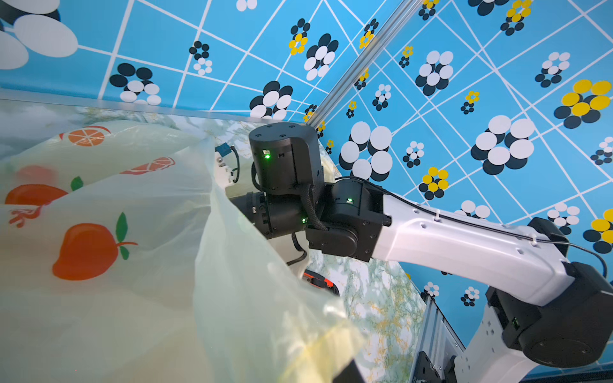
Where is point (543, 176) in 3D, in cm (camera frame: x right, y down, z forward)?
(56.4, 0.0, 54.2)

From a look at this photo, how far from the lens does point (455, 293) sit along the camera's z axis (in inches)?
26.98

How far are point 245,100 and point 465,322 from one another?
3.023 ft

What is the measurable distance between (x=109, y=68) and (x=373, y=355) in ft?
2.312

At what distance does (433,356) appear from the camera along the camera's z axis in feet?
1.844

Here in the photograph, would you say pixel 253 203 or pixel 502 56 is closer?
pixel 253 203

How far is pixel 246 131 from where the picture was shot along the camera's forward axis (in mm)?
573

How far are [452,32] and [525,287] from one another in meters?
0.646

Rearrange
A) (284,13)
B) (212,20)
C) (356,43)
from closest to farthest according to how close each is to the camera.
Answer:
(212,20), (284,13), (356,43)

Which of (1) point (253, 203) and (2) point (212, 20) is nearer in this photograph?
(1) point (253, 203)

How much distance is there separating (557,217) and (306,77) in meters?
0.755

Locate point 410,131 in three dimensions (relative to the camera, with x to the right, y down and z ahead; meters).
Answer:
(0.293, -0.140, 0.700)

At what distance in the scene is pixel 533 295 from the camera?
0.219m

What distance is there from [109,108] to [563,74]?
3.116 feet

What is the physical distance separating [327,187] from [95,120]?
38.9 cm

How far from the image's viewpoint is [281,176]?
0.229m

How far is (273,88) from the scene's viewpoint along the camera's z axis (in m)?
0.620

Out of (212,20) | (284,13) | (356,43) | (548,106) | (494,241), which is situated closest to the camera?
(494,241)

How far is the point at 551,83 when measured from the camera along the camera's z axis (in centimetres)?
51.2

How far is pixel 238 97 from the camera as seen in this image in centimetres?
57.4

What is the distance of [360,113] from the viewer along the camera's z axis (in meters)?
0.783

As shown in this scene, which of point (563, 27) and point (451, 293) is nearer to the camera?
point (563, 27)

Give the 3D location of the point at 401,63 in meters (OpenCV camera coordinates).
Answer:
(0.261, -0.340, 0.689)
